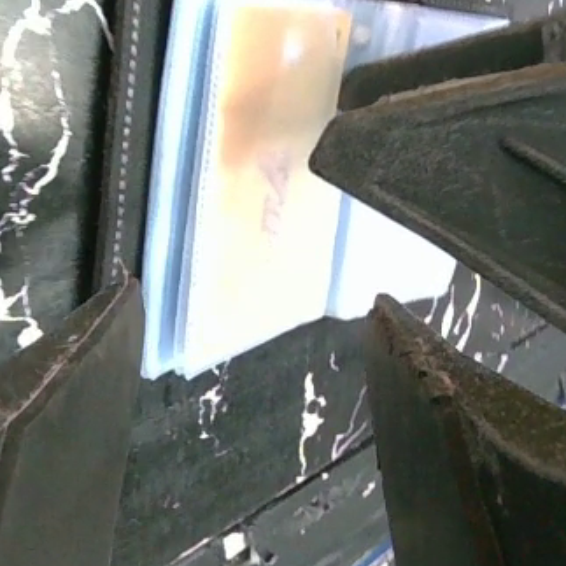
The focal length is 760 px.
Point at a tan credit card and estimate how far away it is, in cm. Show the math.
Position in the image: (265, 204)
Edge pixels: (256, 342), (283, 7)
Span in the image = sqrt((283 - 256)^2 + (342 - 7)^2) = 336 px
Real span: about 8.9 cm
Depth = focal length * real span / span in the image = 760 * 8.9 / 336 = 20.1 cm
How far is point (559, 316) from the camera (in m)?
0.141
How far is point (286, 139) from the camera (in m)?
0.193
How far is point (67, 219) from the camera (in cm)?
16.8
